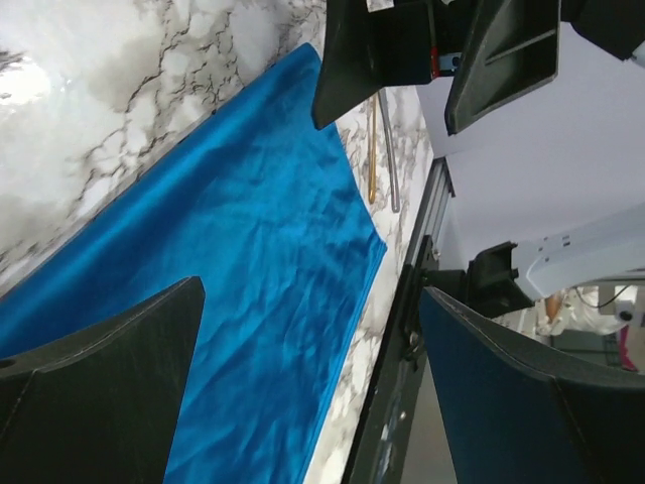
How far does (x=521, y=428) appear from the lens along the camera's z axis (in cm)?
7.1

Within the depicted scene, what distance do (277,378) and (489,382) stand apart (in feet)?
0.720

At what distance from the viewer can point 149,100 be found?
0.208m

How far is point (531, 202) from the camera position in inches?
30.38

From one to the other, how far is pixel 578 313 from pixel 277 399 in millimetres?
925

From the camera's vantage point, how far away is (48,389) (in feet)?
0.223

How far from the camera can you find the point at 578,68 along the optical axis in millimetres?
592

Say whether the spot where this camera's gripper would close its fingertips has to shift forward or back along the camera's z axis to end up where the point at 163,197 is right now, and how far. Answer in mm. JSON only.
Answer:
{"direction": "forward", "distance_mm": 60}

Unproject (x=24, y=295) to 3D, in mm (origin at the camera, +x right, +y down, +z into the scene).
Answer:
(-115, 19, 150)

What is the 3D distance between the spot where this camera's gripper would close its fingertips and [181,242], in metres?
0.103

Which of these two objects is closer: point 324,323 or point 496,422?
point 496,422

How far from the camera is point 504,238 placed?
846 millimetres

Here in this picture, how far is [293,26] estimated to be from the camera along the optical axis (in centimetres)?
34.0

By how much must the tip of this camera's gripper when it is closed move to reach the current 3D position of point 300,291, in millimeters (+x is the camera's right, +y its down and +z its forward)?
(-13, 17, 167)

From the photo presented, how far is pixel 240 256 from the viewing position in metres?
0.259

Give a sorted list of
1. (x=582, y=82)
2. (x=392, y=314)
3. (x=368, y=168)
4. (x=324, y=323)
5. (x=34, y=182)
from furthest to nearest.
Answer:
(x=582, y=82)
(x=392, y=314)
(x=368, y=168)
(x=324, y=323)
(x=34, y=182)

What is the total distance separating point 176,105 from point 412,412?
0.471 metres

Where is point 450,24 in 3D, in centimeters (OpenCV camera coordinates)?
(8.0, -14.1, 24.8)

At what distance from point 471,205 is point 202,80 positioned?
68.5cm

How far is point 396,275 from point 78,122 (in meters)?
0.407

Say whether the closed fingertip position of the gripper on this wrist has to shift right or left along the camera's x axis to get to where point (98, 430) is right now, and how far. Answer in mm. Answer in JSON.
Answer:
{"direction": "left", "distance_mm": 42}

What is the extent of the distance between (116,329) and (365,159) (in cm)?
38.9

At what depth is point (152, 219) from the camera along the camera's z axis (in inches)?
7.98

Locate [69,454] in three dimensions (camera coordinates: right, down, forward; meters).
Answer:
(-0.049, 0.039, 0.074)

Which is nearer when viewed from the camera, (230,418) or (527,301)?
(230,418)

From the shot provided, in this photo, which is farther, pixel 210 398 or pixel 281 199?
pixel 281 199

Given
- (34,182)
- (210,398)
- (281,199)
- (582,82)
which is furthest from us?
(582,82)
